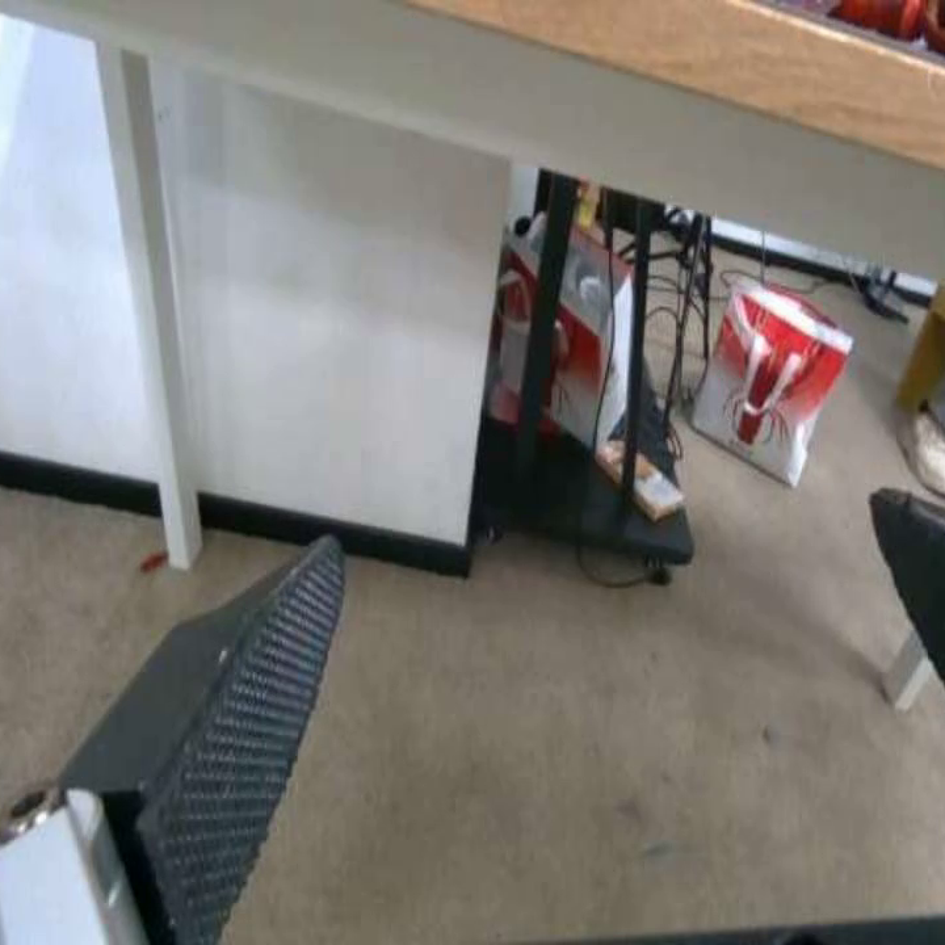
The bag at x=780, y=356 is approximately 274 millimeters in width.
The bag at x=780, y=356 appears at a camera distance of 1491 millimeters.
